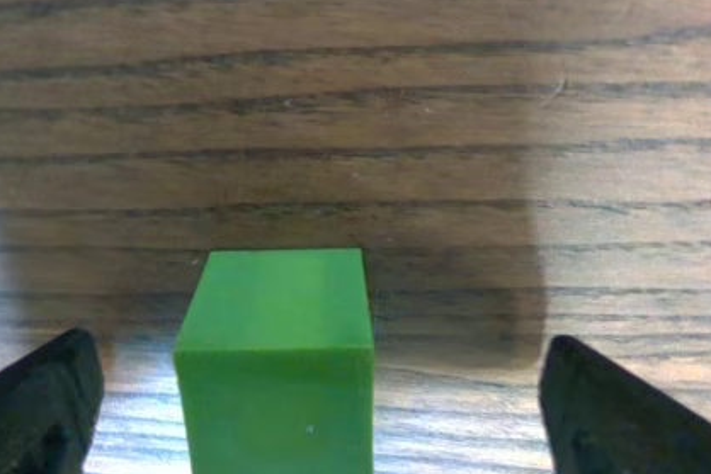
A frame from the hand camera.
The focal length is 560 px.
Compute the distance between the fingertips and the green cube.
1. 0.020 m
2. 0.013 m
3. 0.049 m
4. 0.031 m
4
